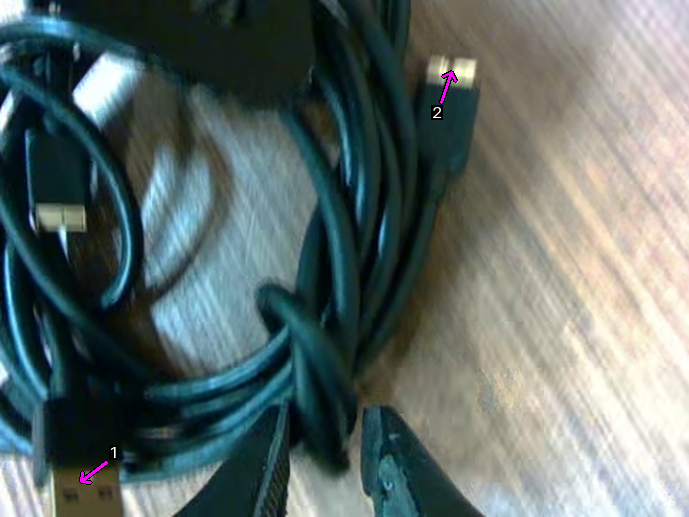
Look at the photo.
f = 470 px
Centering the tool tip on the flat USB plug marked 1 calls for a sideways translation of 57 mm to the left.
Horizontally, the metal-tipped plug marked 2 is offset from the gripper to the right.
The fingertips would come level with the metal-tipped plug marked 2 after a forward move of 50 mm.
